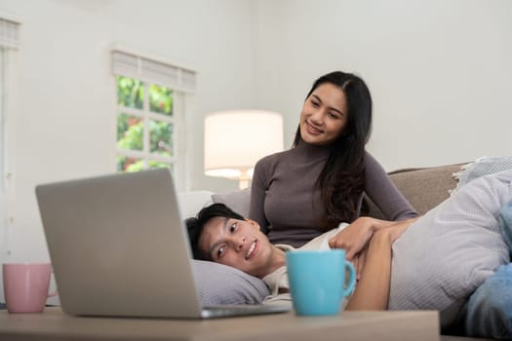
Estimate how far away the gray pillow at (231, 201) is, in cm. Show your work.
Opposite edges: (211, 198), (250, 198)
Real size ≈ 13.0 cm
Size in pixels = 250 − 211 = 39 px
Focal length ≈ 710 px
Depth = focal length × real size / size in pixels = 710 × 13.0 / 39 = 236.7 cm
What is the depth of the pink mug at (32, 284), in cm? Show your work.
Opposite edges: (4, 292), (56, 292)
Real size ≈ 9.3 cm
Size in pixels = 56 − 4 = 52 px
Depth = focal length × real size / size in pixels = 710 × 9.3 / 52 = 127.0 cm
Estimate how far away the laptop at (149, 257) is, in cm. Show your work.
Opposite edges: (36, 188), (286, 310)
Real size ≈ 36.0 cm
Size in pixels = √((286 − 36)² + (310 − 188)²) = 278 px
Depth = focal length × real size / size in pixels = 710 × 36.0 / 278 = 91.9 cm
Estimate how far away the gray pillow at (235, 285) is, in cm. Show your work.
Opposite edges: (195, 285), (267, 286)
Real size ≈ 15.1 cm
Size in pixels = √((267 − 195)² + (286 − 285)²) = 72 px
Depth = focal length × real size / size in pixels = 710 × 15.1 / 72 = 148.9 cm
